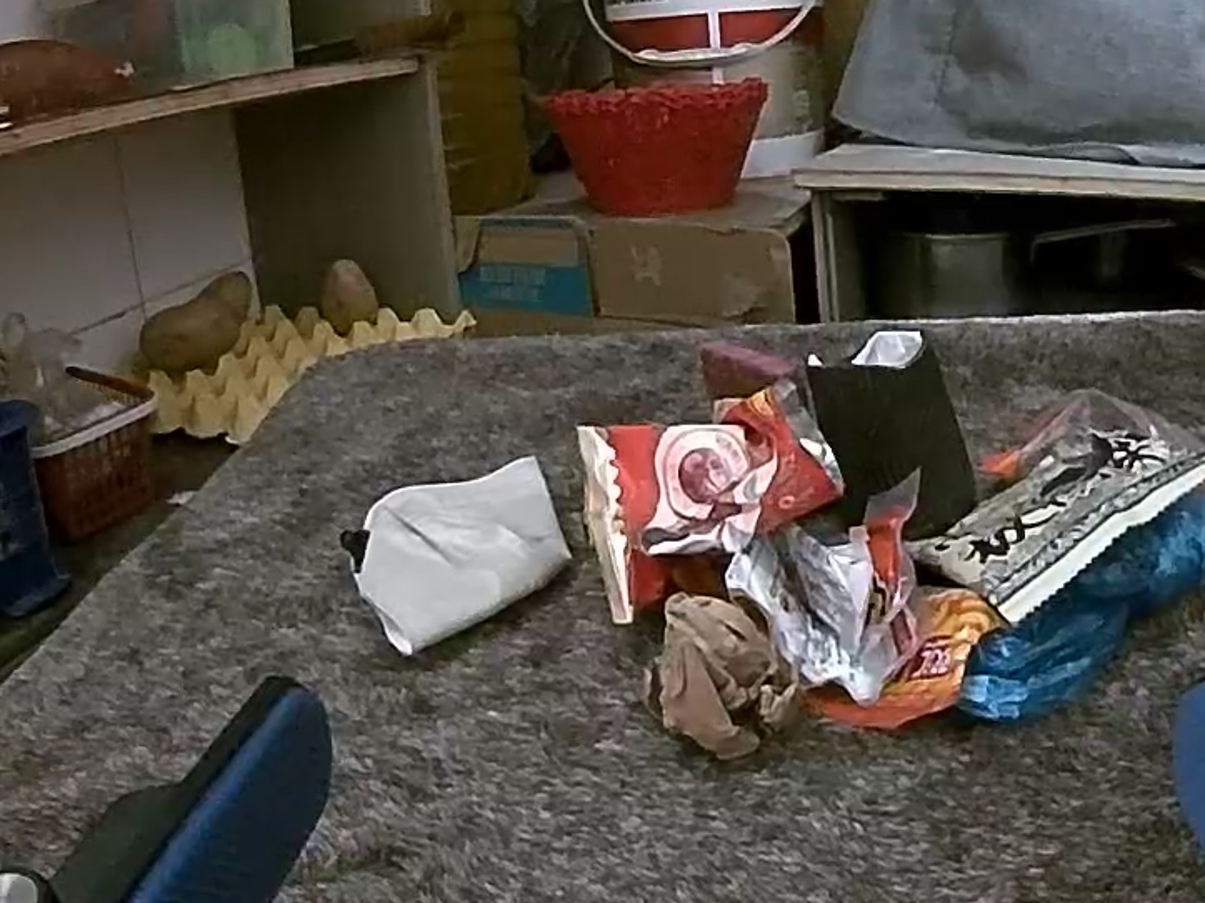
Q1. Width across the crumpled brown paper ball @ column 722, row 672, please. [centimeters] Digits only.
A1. 4

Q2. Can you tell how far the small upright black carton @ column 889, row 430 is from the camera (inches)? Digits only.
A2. 15

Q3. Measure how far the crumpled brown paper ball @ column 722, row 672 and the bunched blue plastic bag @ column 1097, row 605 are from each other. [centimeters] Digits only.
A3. 13

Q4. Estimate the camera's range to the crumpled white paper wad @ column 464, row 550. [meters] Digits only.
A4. 0.38

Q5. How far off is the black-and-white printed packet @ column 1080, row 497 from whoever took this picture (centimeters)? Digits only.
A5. 32

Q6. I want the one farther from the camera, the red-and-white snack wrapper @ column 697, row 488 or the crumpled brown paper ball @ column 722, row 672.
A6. red-and-white snack wrapper

